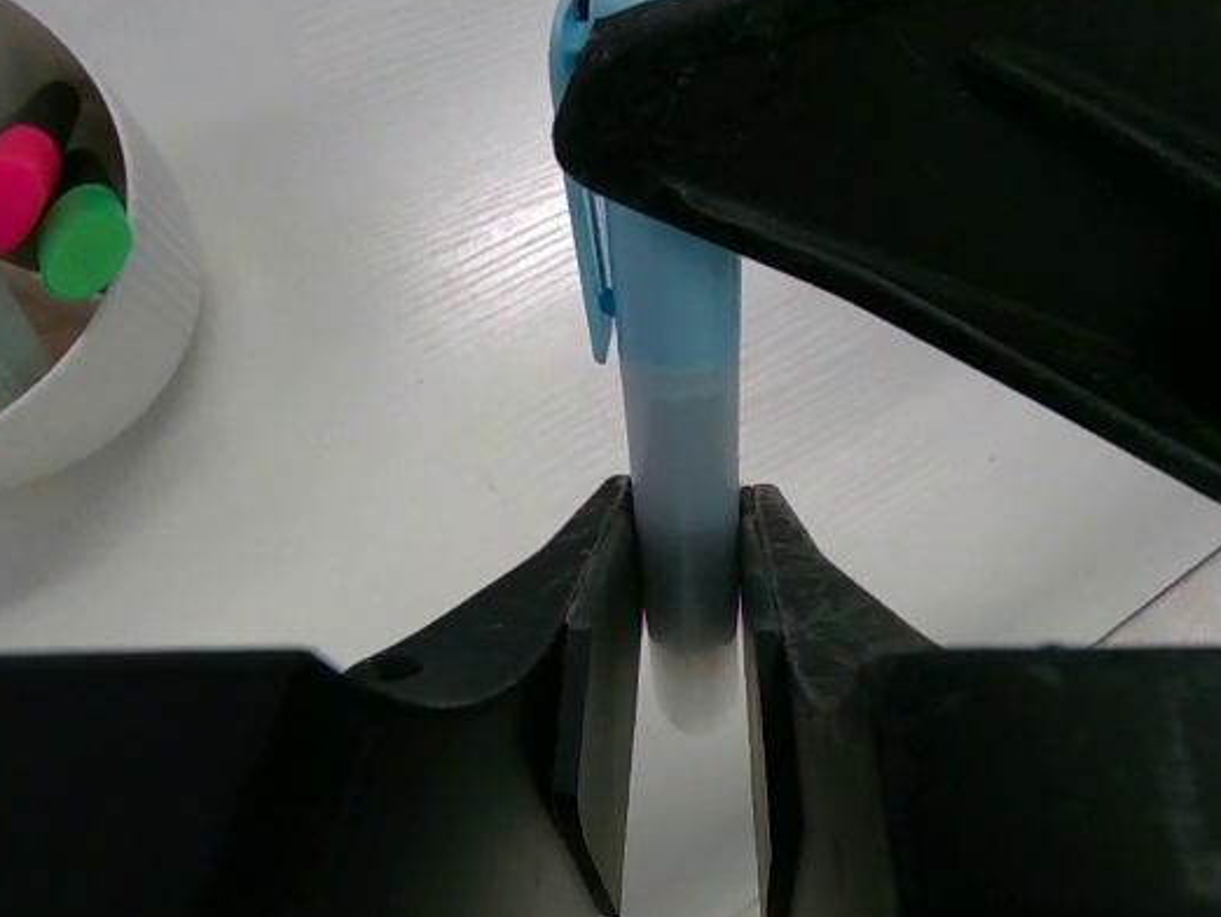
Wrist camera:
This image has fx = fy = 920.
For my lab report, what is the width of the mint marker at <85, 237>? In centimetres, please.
2.2 centimetres.
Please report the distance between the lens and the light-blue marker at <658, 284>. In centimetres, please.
9.9 centimetres.
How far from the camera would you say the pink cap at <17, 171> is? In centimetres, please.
22.2 centimetres.
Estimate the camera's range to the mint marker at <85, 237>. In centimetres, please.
22.6 centimetres.
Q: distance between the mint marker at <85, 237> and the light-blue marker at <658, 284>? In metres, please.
0.201 metres.
